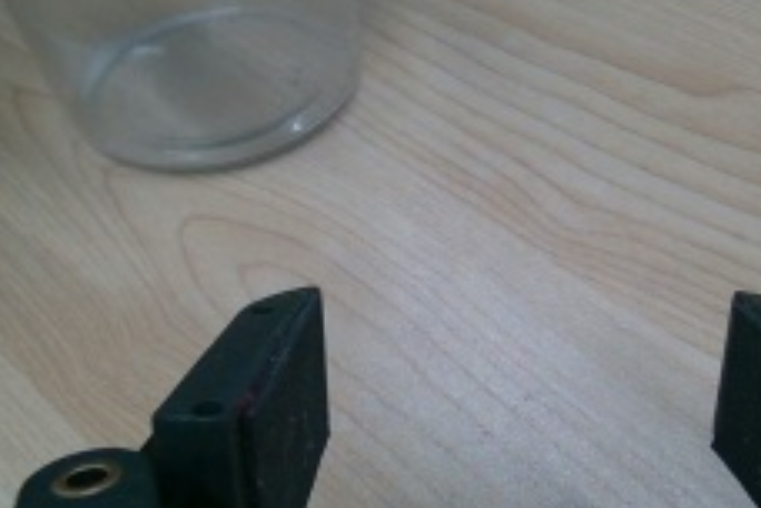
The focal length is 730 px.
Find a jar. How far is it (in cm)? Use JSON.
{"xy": [195, 41], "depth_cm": 15.1}
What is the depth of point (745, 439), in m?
0.093
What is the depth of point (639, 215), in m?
0.166
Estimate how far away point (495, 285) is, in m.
0.154
